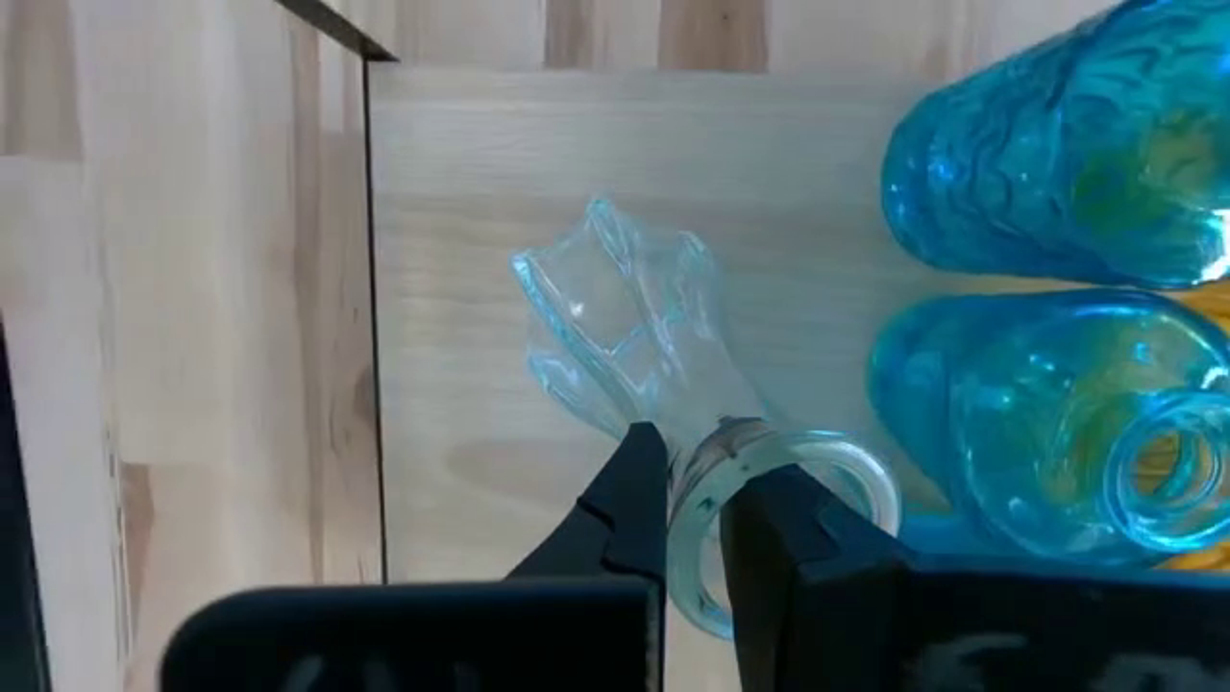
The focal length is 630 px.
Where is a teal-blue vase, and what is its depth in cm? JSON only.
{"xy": [1057, 162], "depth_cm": 12.7}
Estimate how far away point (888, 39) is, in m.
0.244
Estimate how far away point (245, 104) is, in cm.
24.5
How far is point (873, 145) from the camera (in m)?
0.208
